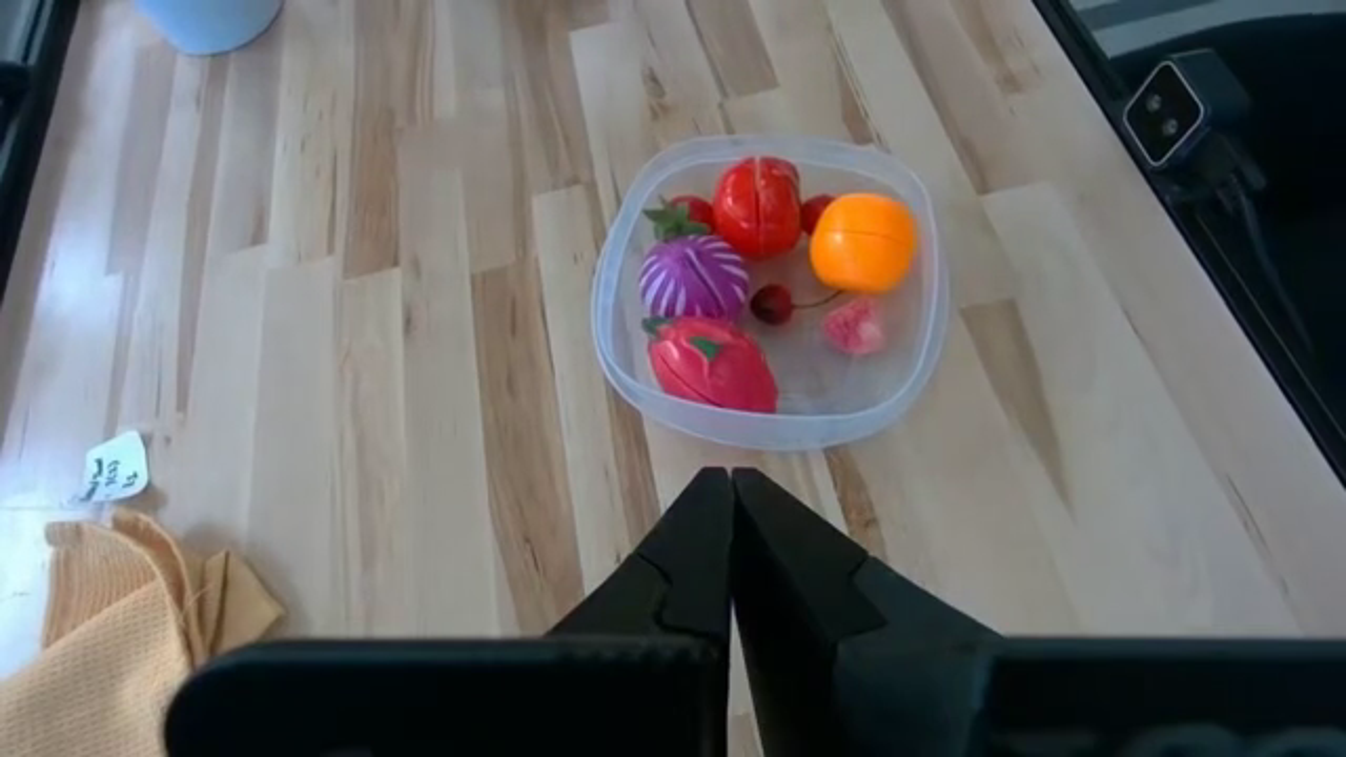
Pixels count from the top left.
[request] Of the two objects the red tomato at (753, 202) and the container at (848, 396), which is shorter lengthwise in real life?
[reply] The red tomato.
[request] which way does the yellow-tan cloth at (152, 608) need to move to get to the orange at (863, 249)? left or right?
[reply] Right.
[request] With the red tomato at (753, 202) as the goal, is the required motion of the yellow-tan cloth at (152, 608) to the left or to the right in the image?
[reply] Right.
